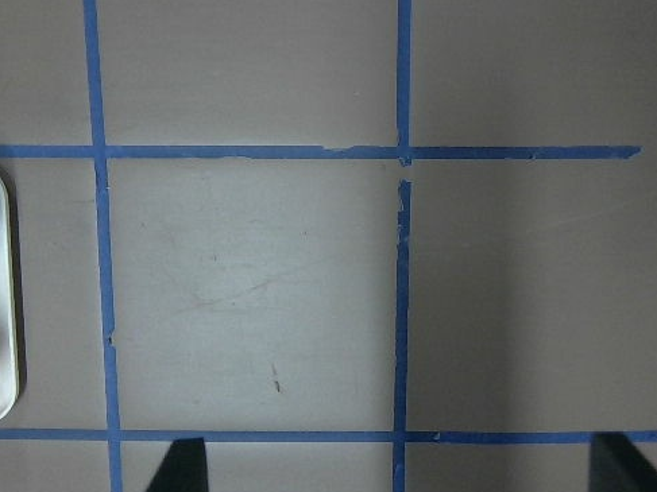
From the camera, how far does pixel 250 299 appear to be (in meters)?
0.52

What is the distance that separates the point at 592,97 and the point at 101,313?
430 mm

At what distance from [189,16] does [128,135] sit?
0.10 m

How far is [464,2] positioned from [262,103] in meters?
0.17

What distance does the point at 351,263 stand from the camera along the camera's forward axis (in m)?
0.51

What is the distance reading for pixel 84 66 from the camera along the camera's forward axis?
486 mm

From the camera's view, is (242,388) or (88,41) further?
(242,388)

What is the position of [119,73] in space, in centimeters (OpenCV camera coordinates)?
(-16.2, -13.4, 48.6)

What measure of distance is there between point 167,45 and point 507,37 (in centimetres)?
26.2

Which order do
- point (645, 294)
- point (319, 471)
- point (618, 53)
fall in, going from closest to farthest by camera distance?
point (618, 53), point (645, 294), point (319, 471)

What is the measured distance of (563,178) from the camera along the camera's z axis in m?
0.49

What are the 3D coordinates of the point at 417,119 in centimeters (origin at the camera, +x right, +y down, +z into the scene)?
(7.0, -9.9, 48.5)

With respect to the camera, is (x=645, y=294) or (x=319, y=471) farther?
(x=319, y=471)

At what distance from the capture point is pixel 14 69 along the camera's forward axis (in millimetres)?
488

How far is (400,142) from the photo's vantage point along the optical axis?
0.49 metres

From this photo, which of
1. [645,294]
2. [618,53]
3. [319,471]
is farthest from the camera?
[319,471]

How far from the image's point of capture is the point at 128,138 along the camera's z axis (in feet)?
1.62

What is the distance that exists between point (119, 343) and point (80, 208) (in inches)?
4.54

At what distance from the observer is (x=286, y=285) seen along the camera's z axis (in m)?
0.51

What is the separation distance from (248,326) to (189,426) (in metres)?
0.10

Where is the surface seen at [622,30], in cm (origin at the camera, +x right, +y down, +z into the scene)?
(22.6, -16.6, 46.9)

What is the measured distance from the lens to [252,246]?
50.8 cm
